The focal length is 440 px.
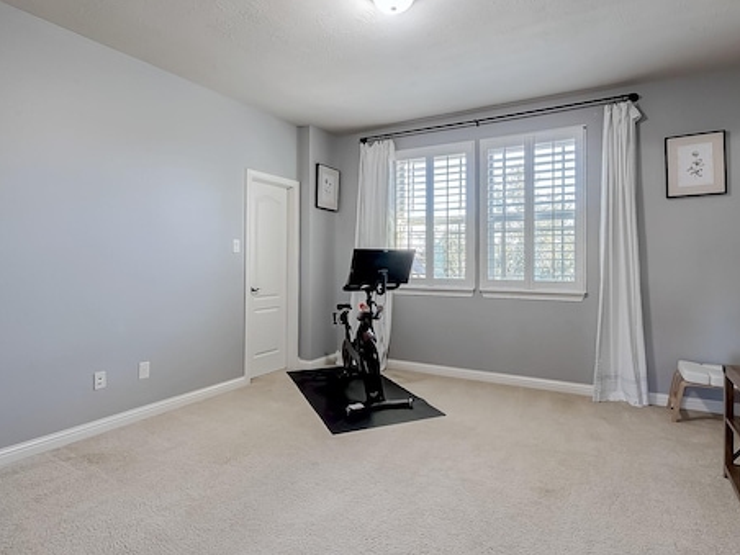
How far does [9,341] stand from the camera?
8.64 feet

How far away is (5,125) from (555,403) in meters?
4.20

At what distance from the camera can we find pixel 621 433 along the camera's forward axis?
294 centimetres

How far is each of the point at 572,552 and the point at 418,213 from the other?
3290 mm

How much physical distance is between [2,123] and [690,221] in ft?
15.4

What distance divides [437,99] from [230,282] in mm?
2521

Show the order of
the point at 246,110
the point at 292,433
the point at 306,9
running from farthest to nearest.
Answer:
the point at 246,110
the point at 292,433
the point at 306,9

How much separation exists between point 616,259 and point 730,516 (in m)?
1.99

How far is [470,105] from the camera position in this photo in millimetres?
4012

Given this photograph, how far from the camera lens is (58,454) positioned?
9.07 ft

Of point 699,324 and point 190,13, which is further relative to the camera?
point 699,324

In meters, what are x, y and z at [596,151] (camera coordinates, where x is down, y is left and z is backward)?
(-1.08, -1.95, -3.60)

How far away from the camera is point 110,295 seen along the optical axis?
3121 mm

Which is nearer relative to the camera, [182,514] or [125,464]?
[182,514]

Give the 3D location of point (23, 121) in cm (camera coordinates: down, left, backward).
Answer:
(-93, 205, -264)

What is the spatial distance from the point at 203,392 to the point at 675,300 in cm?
394

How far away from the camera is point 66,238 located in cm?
286

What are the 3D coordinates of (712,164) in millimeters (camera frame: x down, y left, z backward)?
(-863, -2615, -3163)

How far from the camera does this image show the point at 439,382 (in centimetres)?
421

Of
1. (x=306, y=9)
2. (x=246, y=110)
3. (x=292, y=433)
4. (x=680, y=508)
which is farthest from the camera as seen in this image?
(x=246, y=110)

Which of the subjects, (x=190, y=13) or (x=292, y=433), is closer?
(x=190, y=13)

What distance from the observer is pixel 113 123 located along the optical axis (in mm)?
3089

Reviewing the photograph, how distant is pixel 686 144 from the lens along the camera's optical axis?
3.24m
